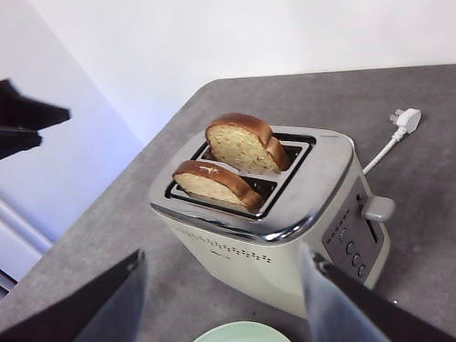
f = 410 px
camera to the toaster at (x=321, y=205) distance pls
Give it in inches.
I'd say 14.7 inches.

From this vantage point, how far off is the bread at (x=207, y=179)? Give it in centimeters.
Close to 41.3 centimeters.

